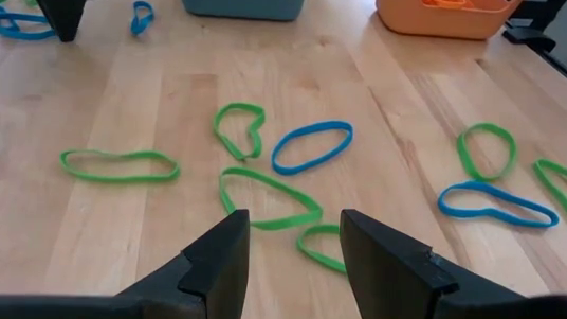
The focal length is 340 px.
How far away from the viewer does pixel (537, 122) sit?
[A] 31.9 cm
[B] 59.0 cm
A
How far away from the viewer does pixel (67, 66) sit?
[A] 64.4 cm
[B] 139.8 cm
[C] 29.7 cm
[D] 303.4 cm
C
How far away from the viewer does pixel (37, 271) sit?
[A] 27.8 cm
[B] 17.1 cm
B
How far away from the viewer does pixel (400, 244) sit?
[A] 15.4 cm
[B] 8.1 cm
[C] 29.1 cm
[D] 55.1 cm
B
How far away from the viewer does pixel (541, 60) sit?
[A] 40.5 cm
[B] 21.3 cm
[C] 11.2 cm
A
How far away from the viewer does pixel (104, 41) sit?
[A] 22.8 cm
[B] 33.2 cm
B
